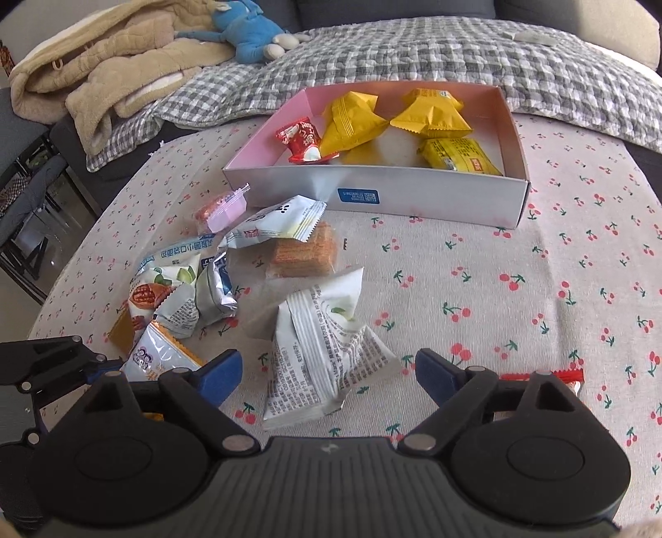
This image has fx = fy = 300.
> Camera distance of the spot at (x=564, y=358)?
Looks like 138 mm.
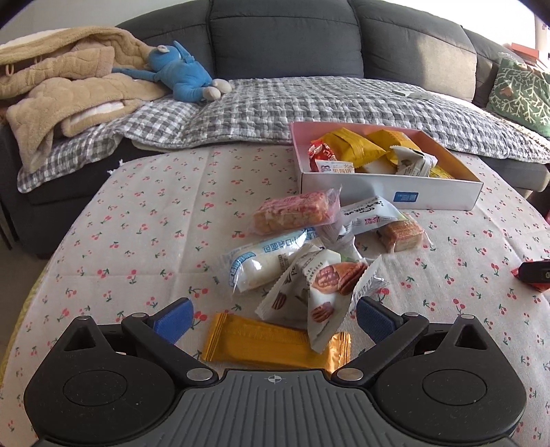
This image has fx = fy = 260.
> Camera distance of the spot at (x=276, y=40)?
Looks like 716 mm.
